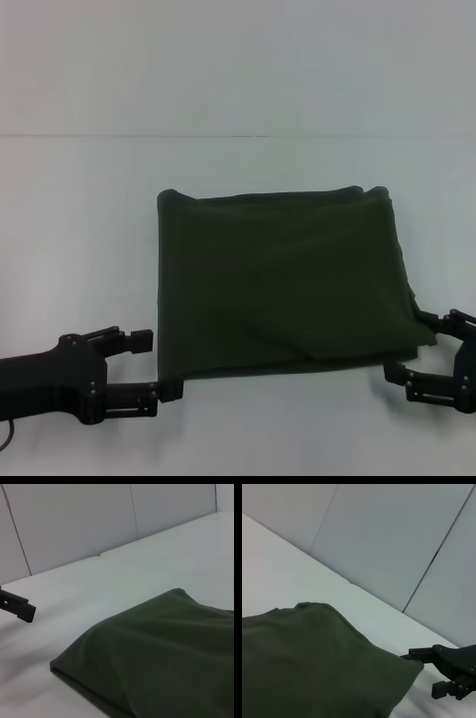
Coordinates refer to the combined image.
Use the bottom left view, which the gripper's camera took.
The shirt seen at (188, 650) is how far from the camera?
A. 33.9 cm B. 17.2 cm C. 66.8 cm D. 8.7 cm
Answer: A
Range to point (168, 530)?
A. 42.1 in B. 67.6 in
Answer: A
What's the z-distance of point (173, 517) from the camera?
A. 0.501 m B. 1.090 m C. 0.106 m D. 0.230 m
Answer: B
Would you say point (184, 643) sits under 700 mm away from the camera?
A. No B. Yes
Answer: B
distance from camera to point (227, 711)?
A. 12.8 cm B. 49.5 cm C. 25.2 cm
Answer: C
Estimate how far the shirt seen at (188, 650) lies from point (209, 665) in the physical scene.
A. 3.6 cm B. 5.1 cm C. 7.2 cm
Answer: A
